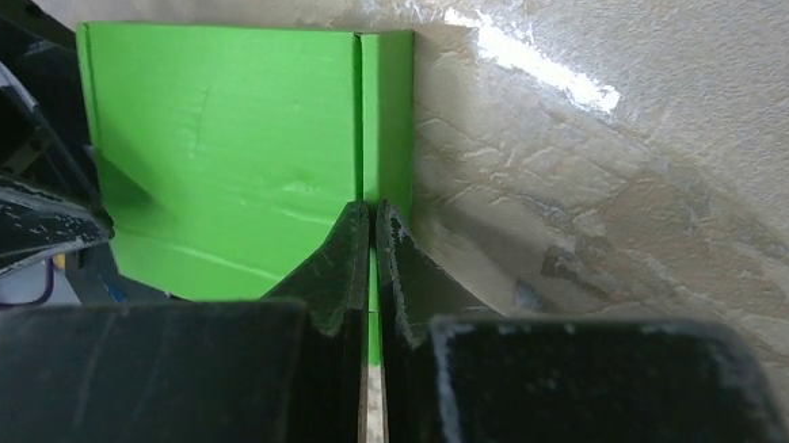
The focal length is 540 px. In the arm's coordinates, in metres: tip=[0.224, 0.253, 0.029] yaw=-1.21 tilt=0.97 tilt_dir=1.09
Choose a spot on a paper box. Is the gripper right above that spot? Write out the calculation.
Paper box: at (233, 140)
Spot straight below the gripper: (424, 195)
Gap right in the image ≈ -0.049 m
Gap up in the image ≈ 0.016 m
Image right, in the arm's axes = (cos(yaw), sin(yaw)) = (cos(-1.21), sin(-1.21)) = (0.353, -0.936)
Image up, in the arm's axes = (-sin(yaw), cos(yaw)) = (0.936, 0.353)
Move = gap right × image right + gap up × image up = -0.049 × (0.353, -0.936) + 0.016 × (0.936, 0.353) = (-0.002, 0.052) m
New position = tip + move = (0.224, 0.253) + (-0.002, 0.052) = (0.222, 0.305) m
Distance to move = √((-0.002)² + 0.052²) = 0.052 m
Lined up (within 0.02 m)? 0.052 ≥ 0.02, so no
